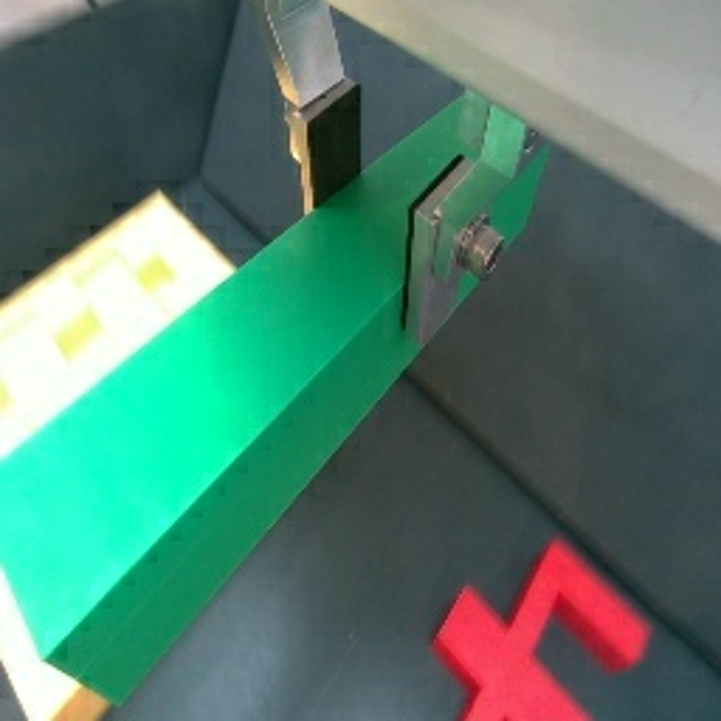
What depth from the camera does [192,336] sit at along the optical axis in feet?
0.420

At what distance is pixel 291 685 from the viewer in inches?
11.19

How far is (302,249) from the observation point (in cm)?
14.9

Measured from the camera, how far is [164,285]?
14.34 inches

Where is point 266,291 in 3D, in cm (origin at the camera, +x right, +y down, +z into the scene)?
(-2.7, -1.6, 13.8)

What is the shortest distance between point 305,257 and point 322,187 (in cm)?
2.5

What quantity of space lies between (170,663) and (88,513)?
231 mm

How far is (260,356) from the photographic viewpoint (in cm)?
12.5

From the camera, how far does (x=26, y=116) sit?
375mm

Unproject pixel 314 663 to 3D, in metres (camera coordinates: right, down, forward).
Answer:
(-0.026, 0.152, 0.291)

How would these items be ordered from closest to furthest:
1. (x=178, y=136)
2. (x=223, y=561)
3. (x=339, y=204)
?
(x=223, y=561)
(x=339, y=204)
(x=178, y=136)

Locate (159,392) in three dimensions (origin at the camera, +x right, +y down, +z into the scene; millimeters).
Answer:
(-52, 7, 118)

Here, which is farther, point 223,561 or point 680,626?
point 680,626

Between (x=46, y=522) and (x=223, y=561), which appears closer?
(x=46, y=522)

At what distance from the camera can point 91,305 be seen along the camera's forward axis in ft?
1.155

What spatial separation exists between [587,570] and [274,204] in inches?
14.71

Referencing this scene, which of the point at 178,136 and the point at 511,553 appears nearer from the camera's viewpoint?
the point at 511,553

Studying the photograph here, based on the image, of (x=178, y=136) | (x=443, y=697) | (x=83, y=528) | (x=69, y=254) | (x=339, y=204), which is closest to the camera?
(x=83, y=528)

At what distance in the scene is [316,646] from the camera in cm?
29.6

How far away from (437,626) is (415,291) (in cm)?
23.3

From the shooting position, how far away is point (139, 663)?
11.4 centimetres

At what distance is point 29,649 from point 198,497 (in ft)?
0.716

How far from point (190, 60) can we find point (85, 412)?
434mm
